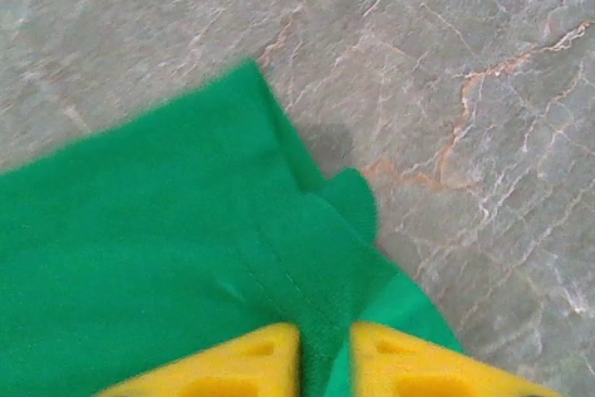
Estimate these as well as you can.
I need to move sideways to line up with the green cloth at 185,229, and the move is 4.3 cm to the left.
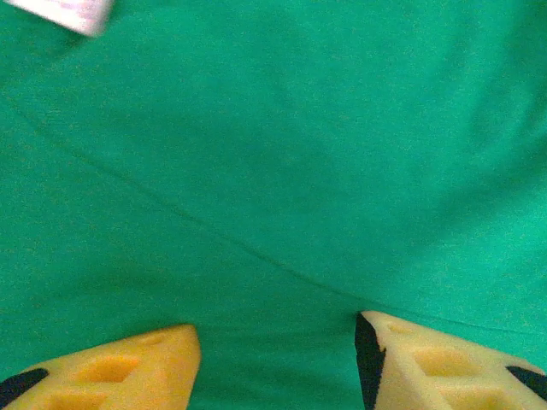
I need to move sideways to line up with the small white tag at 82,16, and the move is 4.3 cm to the left.
